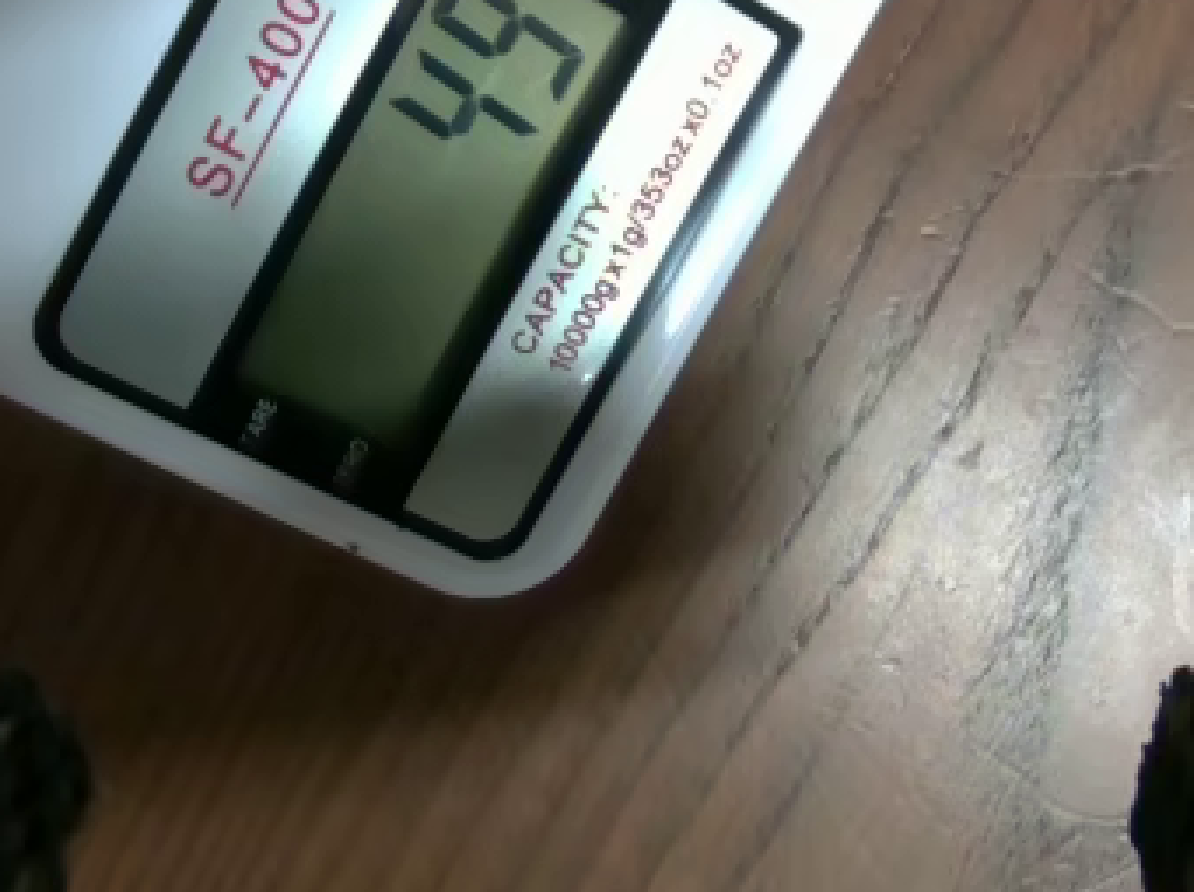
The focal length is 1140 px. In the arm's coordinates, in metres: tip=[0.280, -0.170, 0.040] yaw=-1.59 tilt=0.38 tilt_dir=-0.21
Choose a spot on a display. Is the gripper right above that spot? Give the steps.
Display: at (456, 166)
Spot straight below the gripper: (581, 579)
Error right in the image ~ -0.015 m
Error up in the image ~ 0.052 m
Image right, in the arm's axes = (cos(yaw), sin(yaw)) = (cos(-1.59), sin(-1.59)) = (-0.019, -1.000)
Image up, in the arm's axes = (-sin(yaw), cos(yaw)) = (1.000, -0.019)
Move = error right * image right + error up * image up = -0.015 * (-0.019, -1.000) + 0.052 * (1.000, -0.019) = (0.052, 0.014) m
New position = tip + move = (0.280, -0.170) + (0.052, 0.014) = (0.332, -0.156) m
Length of the move = sqrt(0.052**2 + 0.014**2) = 0.054 m
Lined up (within 0.02 m)? 0.054 >= 0.02, so no
